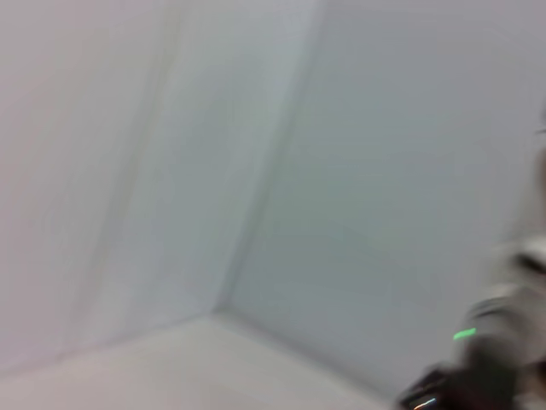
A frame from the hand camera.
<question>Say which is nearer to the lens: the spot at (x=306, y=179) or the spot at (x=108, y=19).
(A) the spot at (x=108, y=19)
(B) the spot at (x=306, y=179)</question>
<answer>(A) the spot at (x=108, y=19)</answer>
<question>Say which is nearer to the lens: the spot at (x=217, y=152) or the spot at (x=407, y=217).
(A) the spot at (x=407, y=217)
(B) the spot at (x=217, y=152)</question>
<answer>(B) the spot at (x=217, y=152)</answer>
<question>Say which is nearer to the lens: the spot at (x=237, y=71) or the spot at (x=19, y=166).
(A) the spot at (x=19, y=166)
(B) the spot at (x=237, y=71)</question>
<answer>(A) the spot at (x=19, y=166)</answer>
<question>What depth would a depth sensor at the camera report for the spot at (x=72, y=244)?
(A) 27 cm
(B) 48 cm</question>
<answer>(B) 48 cm</answer>
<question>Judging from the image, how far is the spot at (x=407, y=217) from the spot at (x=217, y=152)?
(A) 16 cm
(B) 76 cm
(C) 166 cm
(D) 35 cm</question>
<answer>(D) 35 cm</answer>
